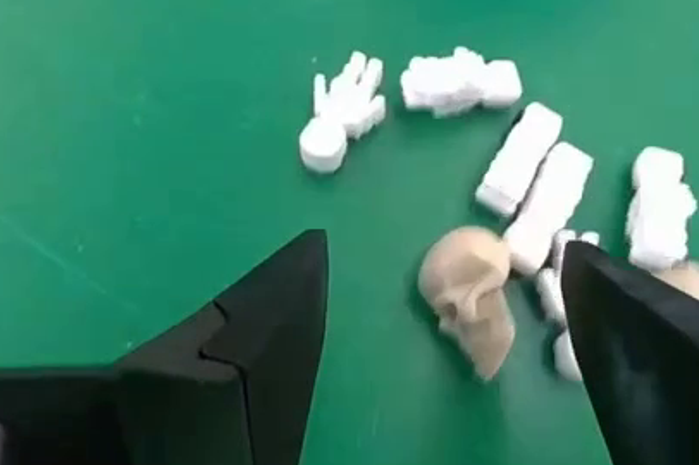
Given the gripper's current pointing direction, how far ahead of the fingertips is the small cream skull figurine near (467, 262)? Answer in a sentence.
To be level with the small cream skull figurine near (467, 262), the gripper must still advance 21 mm.
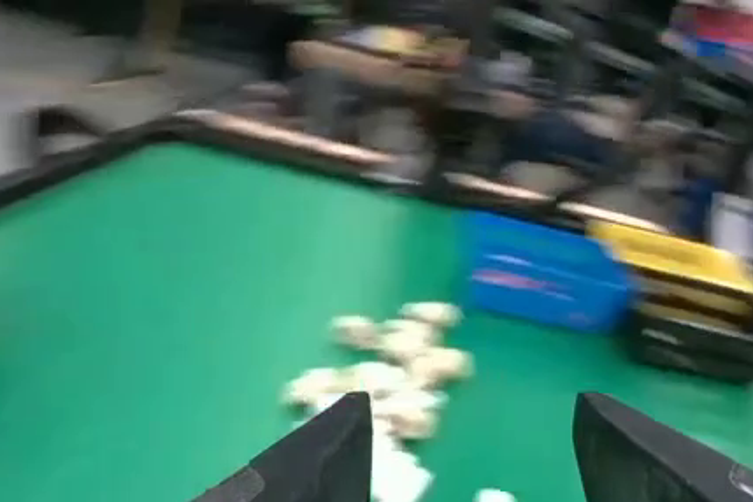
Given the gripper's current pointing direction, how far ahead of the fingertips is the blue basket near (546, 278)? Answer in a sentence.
To be level with the blue basket near (546, 278), the gripper must still advance 382 mm.
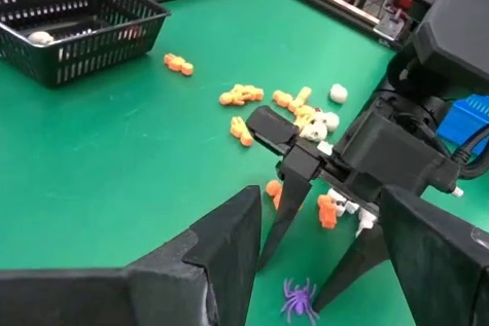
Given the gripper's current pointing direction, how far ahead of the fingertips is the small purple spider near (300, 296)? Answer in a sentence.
To be level with the small purple spider near (300, 296), the gripper must still advance 81 mm.
